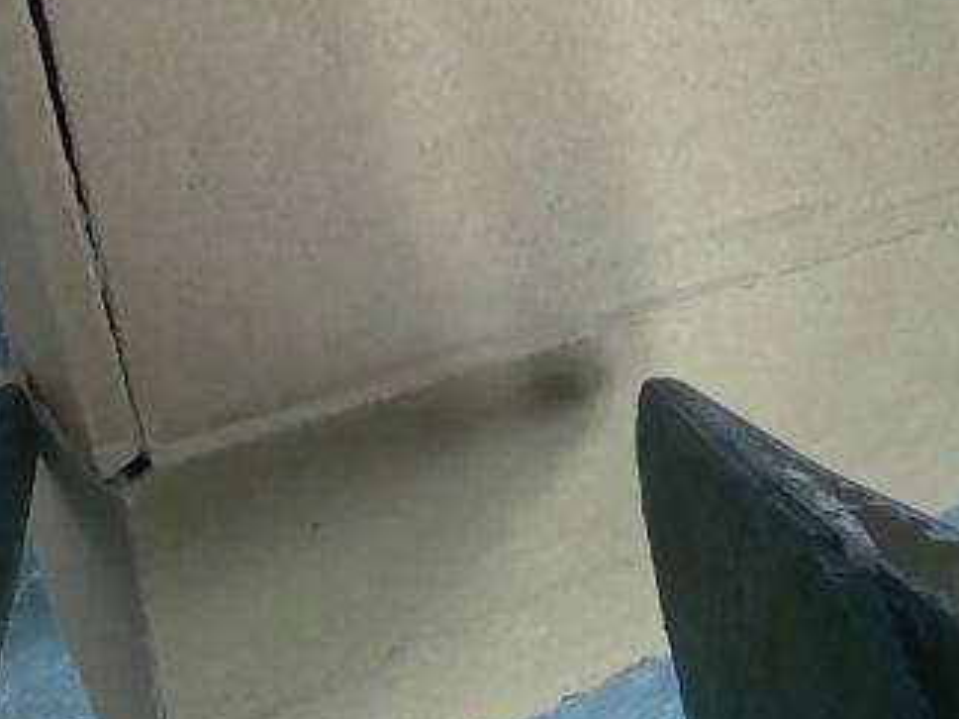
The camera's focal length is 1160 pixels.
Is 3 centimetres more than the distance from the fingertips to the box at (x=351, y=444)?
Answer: Yes
